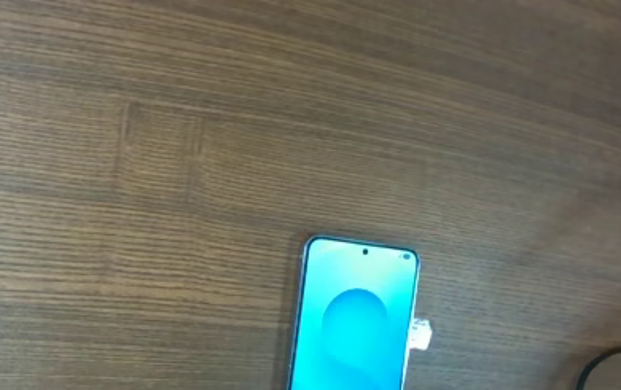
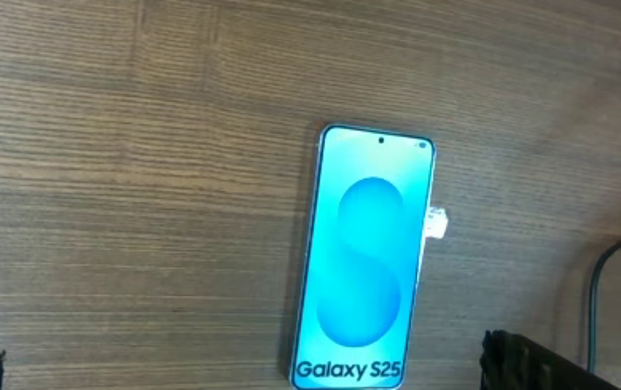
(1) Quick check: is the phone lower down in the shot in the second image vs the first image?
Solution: no
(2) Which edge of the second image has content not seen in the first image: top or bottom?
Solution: bottom
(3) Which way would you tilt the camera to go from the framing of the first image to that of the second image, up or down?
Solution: down
